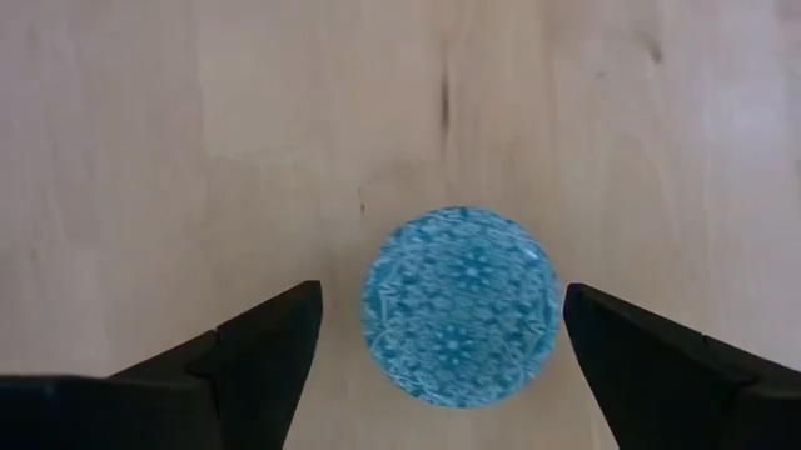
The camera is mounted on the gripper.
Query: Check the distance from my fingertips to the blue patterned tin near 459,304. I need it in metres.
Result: 0.021 m.
